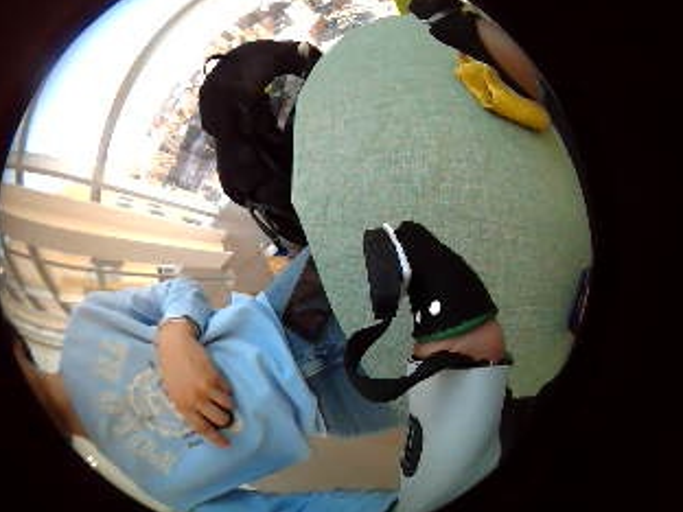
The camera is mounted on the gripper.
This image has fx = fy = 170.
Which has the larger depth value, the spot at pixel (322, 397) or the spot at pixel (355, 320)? The spot at pixel (322, 397) is farther.
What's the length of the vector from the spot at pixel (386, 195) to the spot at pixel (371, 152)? 5.2cm
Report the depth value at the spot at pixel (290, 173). Maybe 48.6cm.
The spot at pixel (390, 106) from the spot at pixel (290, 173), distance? About 41.3cm, straight-line.
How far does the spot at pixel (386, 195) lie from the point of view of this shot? The camera is 15.4cm from the spot at pixel (386, 195).
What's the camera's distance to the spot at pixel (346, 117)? 17.2cm from the camera.
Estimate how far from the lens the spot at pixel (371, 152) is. The depth is 15.9cm.
